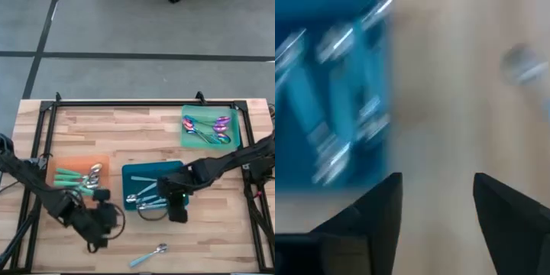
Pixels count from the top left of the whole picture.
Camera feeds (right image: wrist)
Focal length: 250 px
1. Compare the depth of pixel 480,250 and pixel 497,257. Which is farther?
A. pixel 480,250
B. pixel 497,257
A. pixel 480,250
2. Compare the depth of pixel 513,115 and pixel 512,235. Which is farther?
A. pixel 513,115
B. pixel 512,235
A. pixel 513,115
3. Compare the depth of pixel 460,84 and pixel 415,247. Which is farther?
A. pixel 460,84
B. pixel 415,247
A. pixel 460,84
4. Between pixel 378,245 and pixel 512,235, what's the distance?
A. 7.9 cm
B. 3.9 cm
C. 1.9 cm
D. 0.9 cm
B. 3.9 cm
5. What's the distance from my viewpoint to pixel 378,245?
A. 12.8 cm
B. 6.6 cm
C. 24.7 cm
B. 6.6 cm
